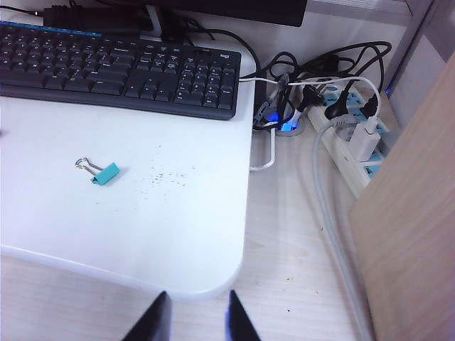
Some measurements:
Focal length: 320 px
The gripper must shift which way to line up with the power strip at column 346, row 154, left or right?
The side of the gripper that the power strip at column 346, row 154 is on is the right.
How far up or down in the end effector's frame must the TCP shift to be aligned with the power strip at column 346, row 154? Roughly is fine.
In the gripper frame, the vertical correction needed to align with the power strip at column 346, row 154 is 5 inches down.
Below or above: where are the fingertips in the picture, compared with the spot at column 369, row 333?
In the picture, the fingertips are above the spot at column 369, row 333.
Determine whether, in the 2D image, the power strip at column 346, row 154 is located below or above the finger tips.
In the 2D image, the power strip at column 346, row 154 is above the finger tips.
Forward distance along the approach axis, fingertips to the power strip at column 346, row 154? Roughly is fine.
The along-axis distance from the fingertips to the power strip at column 346, row 154 works out to 13 inches.
